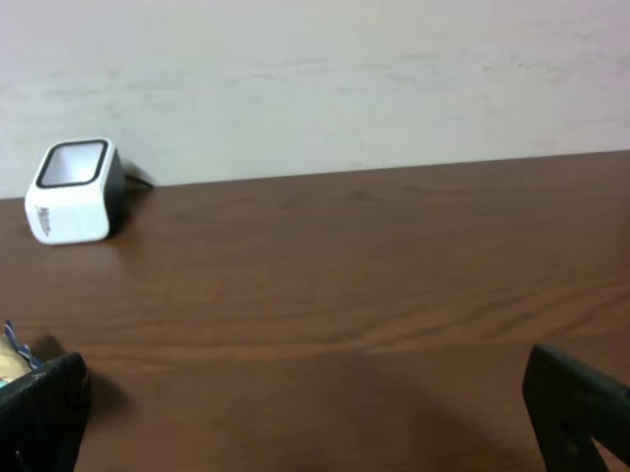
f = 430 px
Question: Of the point at (151, 180) and the point at (502, 256), which one is farther from the camera?
Answer: point at (151, 180)

Question: What depth does the camera see the point at (617, 417) at? Report lengths in centimeters.
Answer: 7.0

Question: Depth of the point at (420, 66) from the viewer? Report lengths in centimeters.
Answer: 53.0

Question: I want the one farther from the camera, the point at (117, 438) or the point at (520, 146).
Answer: point at (520, 146)

